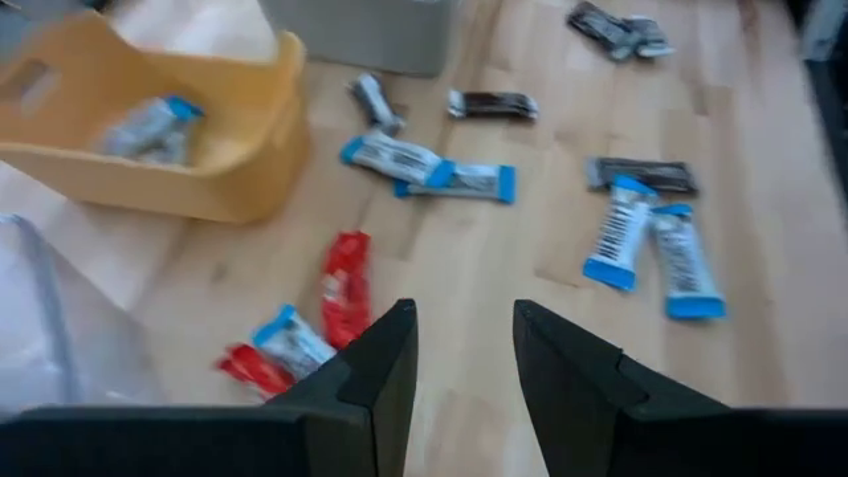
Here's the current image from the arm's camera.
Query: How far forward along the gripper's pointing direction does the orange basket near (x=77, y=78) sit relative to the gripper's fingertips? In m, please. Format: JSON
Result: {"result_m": 0.266}
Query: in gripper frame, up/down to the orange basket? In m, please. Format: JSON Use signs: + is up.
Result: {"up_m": 0.062}
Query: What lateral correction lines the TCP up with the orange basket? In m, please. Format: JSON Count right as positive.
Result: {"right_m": -0.291}
